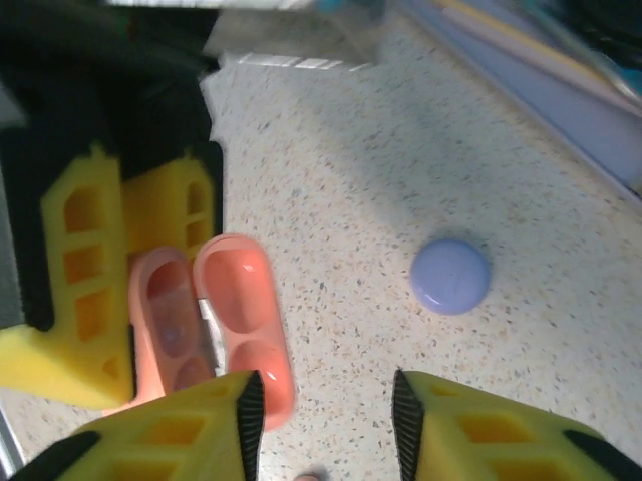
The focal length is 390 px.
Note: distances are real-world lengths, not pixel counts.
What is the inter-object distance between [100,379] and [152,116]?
0.068m

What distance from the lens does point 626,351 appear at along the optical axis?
0.778ft

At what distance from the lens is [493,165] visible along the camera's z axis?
0.903 feet

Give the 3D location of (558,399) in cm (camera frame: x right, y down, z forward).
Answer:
(14.4, 9.5, 23.8)

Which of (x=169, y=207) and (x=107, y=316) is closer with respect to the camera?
(x=107, y=316)

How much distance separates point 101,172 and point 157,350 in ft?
0.143

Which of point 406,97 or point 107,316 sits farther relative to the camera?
point 406,97

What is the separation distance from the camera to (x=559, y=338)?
9.64 inches

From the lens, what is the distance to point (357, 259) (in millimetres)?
278

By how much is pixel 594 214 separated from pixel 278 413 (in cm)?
24.8

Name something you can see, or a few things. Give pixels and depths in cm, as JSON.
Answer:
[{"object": "round lilac case", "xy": [450, 276], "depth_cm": 24.5}]

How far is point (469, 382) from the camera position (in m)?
0.248

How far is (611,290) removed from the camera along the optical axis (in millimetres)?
246

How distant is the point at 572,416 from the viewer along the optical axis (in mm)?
235

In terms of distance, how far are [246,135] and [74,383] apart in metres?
0.258

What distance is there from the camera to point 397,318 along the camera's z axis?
26.4 centimetres

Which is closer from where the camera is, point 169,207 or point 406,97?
point 169,207

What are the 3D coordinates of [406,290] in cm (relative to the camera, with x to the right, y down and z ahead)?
(5.7, 3.1, 26.7)
